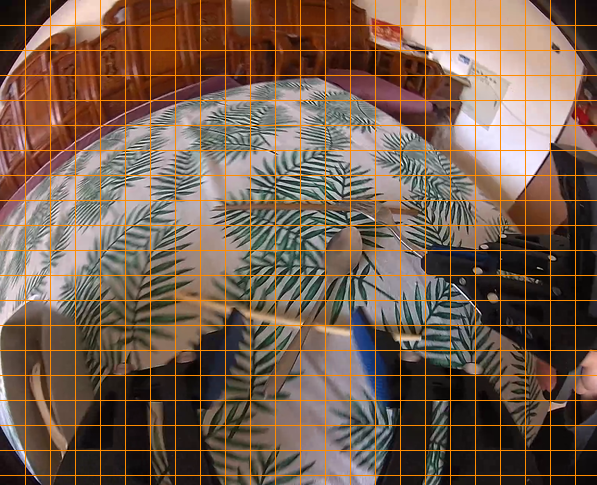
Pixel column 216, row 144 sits 10.7 inches from the camera.
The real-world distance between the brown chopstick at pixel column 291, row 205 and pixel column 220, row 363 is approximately 6.5 inches.
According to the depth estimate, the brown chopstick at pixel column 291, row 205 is 8.5 inches from the camera.
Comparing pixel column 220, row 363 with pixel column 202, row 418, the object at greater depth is pixel column 202, row 418.
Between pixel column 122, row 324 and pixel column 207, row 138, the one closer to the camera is pixel column 122, row 324.
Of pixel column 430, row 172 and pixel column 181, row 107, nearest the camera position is pixel column 430, row 172.
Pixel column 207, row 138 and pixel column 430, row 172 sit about 12.7 inches from each other.
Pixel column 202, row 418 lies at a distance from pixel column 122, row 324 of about 4.0 inches.
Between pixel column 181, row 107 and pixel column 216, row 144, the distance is 8.2 inches.
